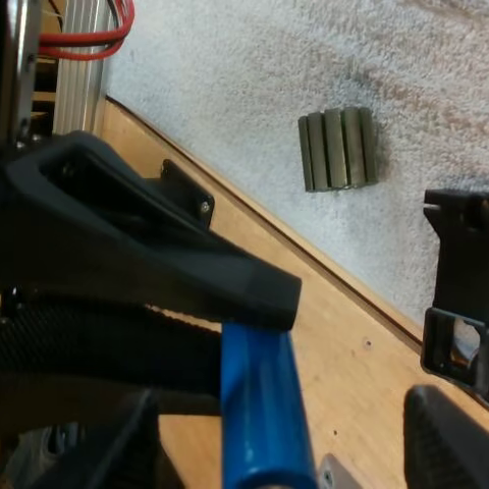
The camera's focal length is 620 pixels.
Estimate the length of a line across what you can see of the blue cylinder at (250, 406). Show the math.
True size ≈ 1.7 cm
Edges: (221, 407), (302, 405)
Size in the image = sqrt((302 - 221)^2 + (407 - 405)^2) = 81 px
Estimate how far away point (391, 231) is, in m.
0.341
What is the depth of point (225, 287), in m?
0.147
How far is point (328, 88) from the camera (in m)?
0.368
